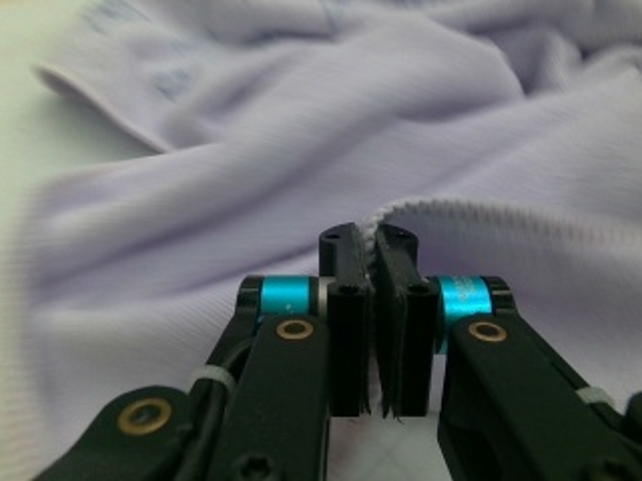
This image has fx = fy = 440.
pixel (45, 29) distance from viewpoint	25.3 centimeters
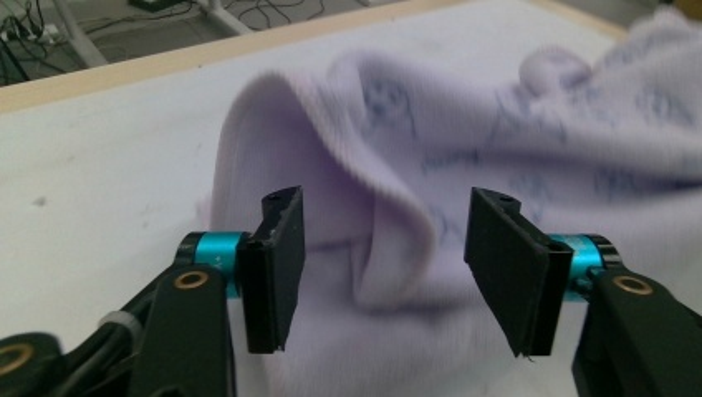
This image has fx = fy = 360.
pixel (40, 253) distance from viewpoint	16.6 centimeters
